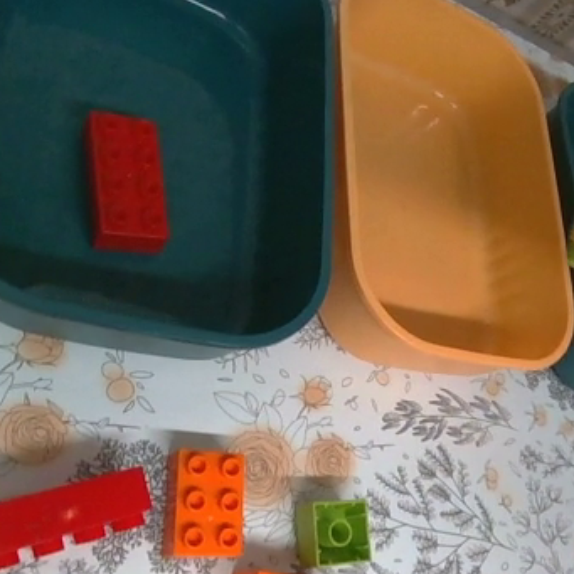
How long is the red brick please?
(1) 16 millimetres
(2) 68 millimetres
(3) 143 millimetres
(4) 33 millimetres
2
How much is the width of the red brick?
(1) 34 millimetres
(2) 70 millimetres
1
